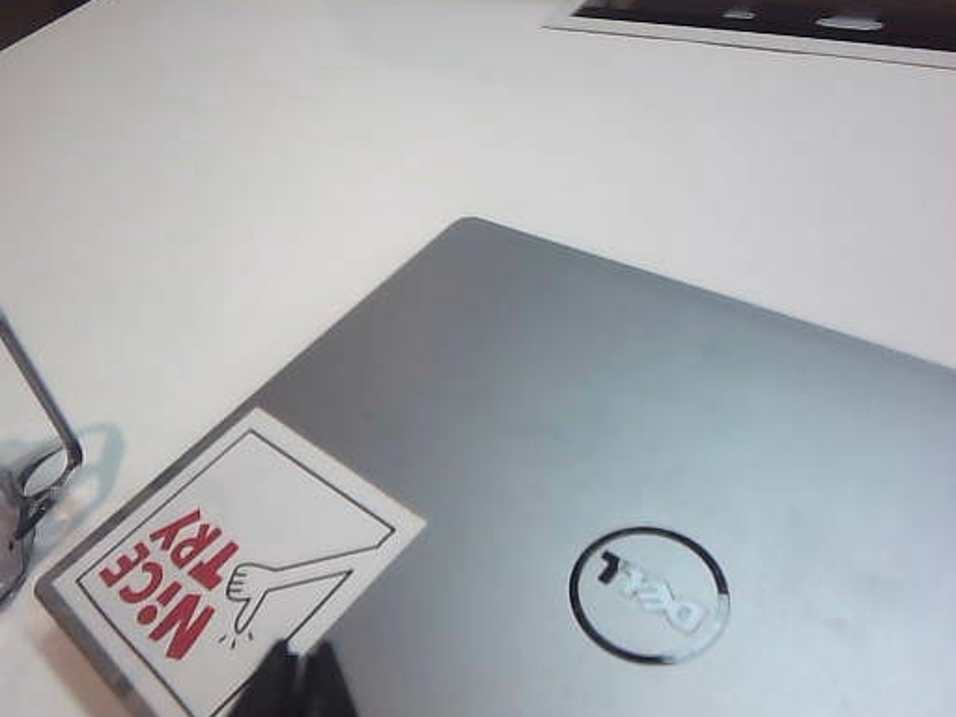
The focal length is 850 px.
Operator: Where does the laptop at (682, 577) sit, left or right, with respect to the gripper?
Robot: right
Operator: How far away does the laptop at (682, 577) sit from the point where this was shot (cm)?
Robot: 22.9
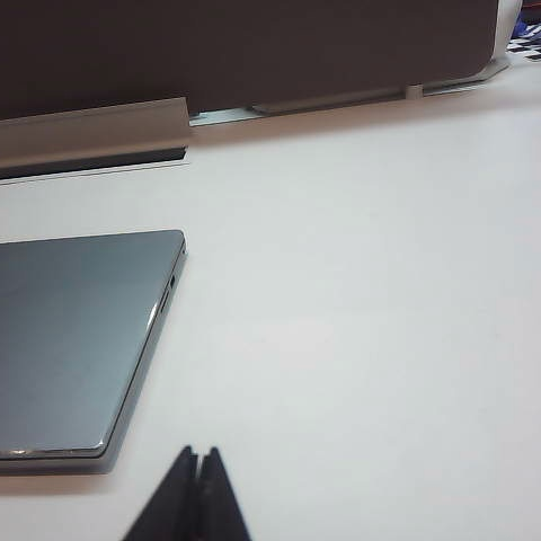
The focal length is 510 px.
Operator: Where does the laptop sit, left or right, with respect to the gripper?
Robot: left
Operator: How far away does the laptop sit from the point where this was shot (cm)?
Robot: 34.3
